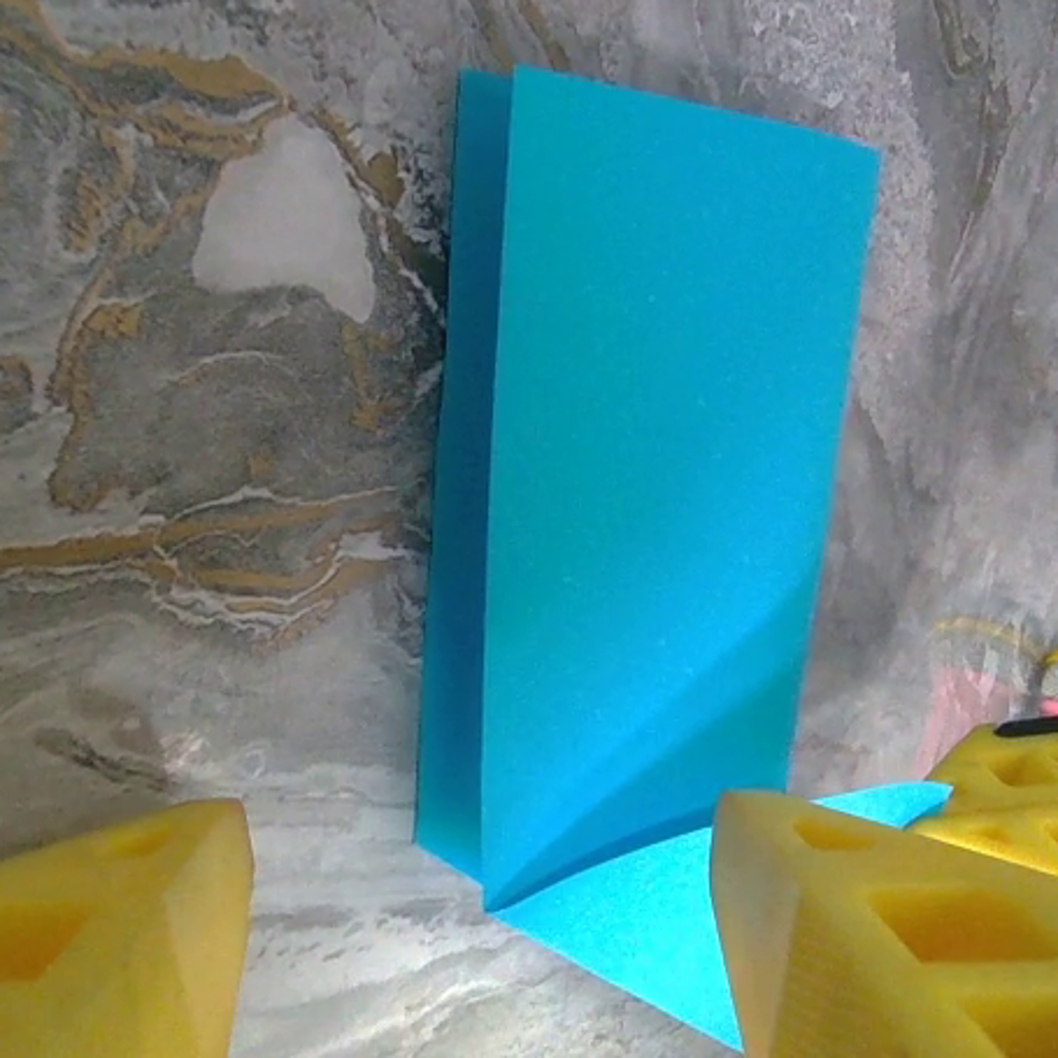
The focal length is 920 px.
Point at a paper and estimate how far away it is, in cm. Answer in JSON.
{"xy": [661, 254], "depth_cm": 11.7}
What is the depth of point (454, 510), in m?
0.112
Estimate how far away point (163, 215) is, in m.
0.080
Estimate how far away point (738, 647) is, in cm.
15.1
